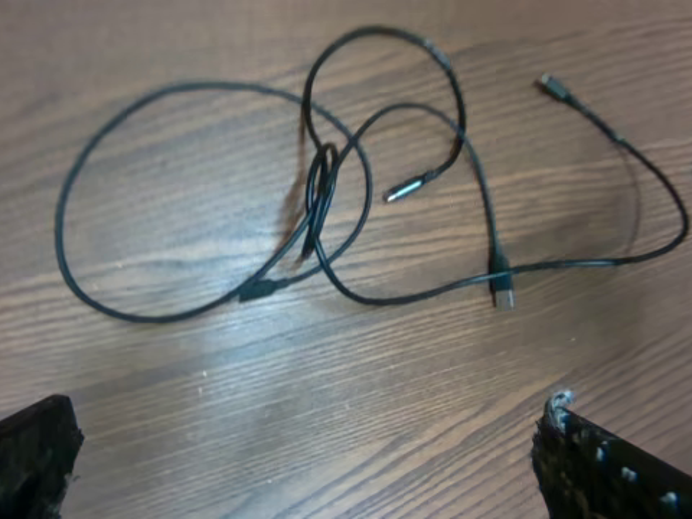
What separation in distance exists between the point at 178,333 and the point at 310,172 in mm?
143

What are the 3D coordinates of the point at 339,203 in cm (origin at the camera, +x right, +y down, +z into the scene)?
(-0.5, -4.1, 34.5)

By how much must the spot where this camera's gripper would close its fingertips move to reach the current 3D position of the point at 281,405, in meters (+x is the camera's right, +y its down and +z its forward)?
(-0.035, 0.063, 0.212)

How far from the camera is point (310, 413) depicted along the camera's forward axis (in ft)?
1.025

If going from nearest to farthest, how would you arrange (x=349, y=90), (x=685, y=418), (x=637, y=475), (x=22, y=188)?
1. (x=637, y=475)
2. (x=22, y=188)
3. (x=349, y=90)
4. (x=685, y=418)

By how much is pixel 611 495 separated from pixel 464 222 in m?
0.310

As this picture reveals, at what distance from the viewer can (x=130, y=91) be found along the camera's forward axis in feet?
1.021

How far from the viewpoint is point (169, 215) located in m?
0.305

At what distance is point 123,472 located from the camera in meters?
0.271

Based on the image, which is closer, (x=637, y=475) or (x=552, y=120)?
(x=637, y=475)

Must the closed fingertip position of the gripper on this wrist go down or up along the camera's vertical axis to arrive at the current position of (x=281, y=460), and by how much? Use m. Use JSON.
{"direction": "down", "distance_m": 0.097}

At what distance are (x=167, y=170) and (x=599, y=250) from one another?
1.162 feet

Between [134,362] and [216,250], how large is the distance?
0.289ft

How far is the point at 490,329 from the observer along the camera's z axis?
1.201 ft

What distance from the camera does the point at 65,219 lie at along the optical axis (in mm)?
284

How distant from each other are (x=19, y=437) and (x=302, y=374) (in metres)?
0.248

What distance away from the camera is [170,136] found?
31.4 centimetres

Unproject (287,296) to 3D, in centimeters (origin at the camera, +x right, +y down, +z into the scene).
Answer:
(-4.1, 2.5, 32.1)

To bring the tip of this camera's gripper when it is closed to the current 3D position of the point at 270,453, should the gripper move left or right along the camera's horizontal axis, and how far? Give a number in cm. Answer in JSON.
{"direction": "left", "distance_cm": 4.2}

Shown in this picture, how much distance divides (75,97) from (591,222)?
414 mm

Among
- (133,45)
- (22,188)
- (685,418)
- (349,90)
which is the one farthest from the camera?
(685,418)

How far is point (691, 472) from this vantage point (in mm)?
402

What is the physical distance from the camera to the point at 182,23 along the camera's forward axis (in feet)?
1.087

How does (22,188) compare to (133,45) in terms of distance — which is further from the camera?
(133,45)

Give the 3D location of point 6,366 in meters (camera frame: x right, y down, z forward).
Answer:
(-0.200, 0.063, 0.261)

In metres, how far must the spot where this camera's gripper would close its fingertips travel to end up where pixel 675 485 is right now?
0.060

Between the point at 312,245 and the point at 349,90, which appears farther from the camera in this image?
the point at 349,90
